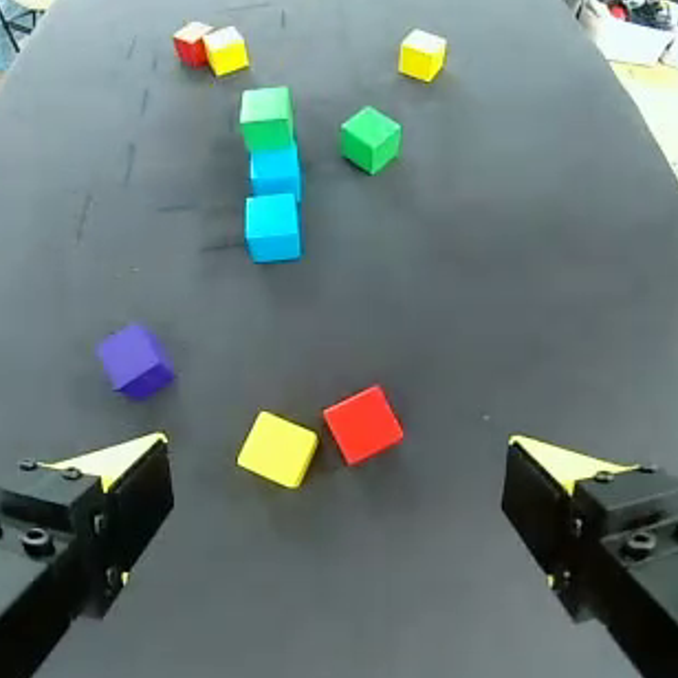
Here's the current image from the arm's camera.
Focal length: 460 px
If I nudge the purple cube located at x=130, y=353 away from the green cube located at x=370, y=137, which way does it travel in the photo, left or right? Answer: Left.
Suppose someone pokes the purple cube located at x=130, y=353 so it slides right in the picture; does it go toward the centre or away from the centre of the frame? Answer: Toward the centre.
